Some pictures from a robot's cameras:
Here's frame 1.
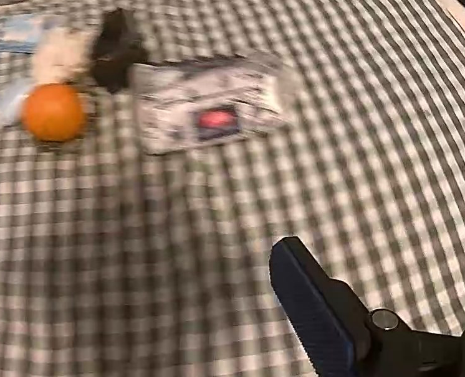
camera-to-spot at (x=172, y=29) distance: 13.7 inches
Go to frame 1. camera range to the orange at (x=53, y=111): 10.7 inches
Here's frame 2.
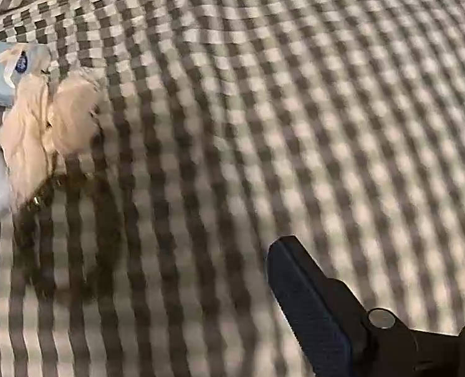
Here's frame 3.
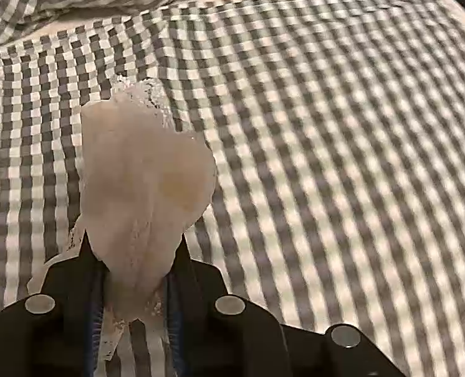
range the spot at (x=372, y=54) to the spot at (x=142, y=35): 8.2 inches
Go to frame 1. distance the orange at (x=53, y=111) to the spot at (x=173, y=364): 8.2 inches
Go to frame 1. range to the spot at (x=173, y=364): 8.8 inches
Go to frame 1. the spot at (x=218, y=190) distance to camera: 11.2 inches
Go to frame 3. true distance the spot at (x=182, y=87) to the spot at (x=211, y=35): 2.6 inches
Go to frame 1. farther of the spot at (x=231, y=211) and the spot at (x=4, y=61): the spot at (x=4, y=61)
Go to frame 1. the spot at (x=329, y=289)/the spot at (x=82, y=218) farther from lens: the spot at (x=82, y=218)
